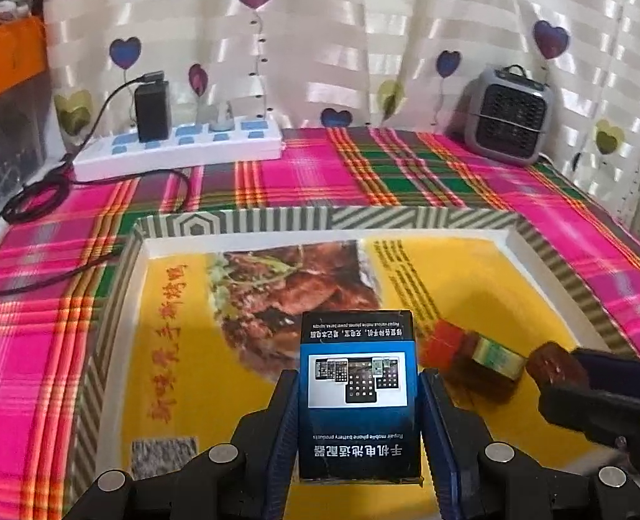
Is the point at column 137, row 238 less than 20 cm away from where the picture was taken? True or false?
false
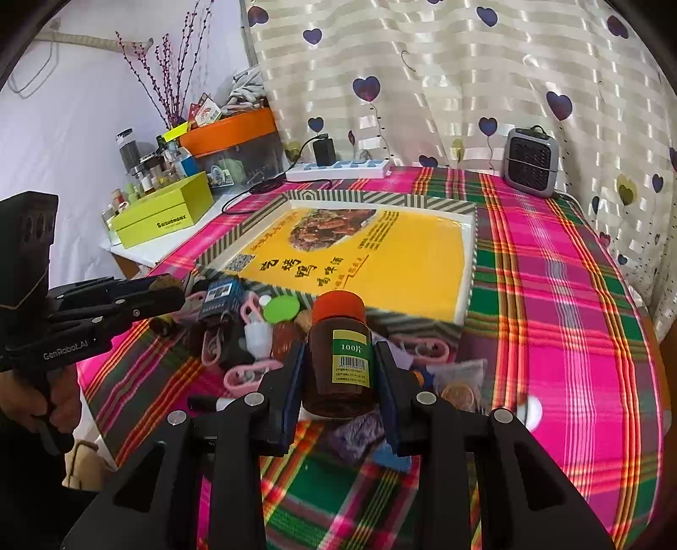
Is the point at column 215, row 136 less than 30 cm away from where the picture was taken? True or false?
false
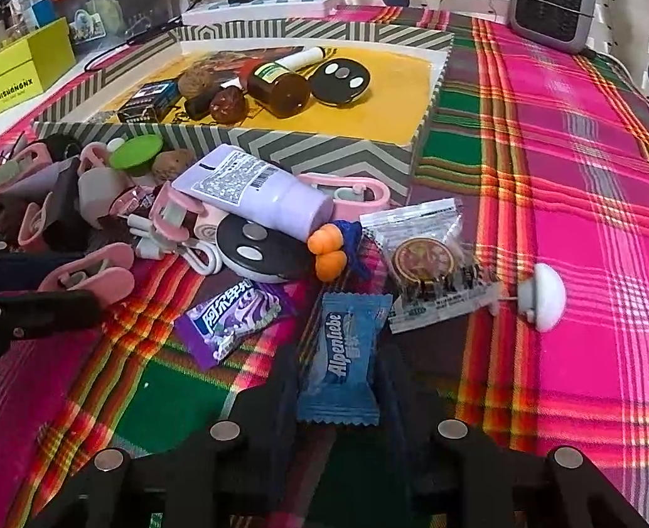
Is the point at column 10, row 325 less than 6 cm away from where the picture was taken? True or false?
false
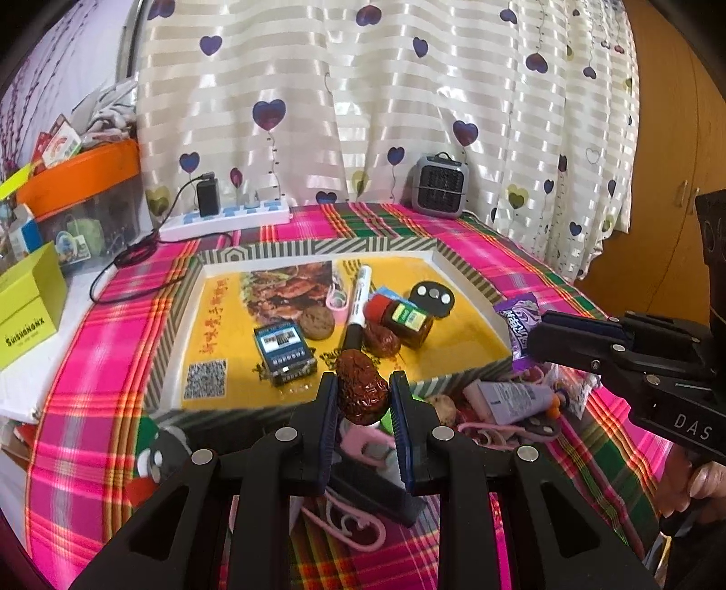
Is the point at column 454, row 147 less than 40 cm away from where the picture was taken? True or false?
false
